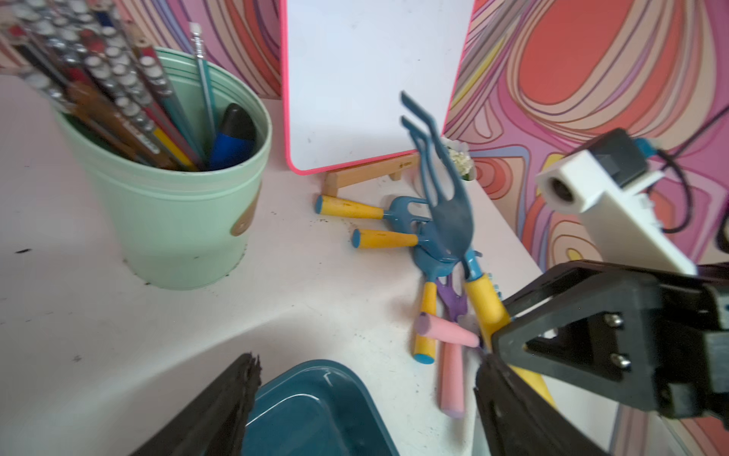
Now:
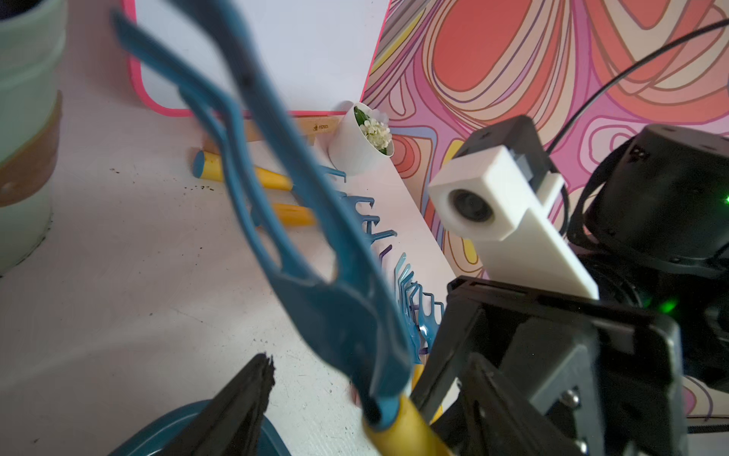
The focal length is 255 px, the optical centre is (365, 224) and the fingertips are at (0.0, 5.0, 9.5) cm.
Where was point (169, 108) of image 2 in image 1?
[303, 170]
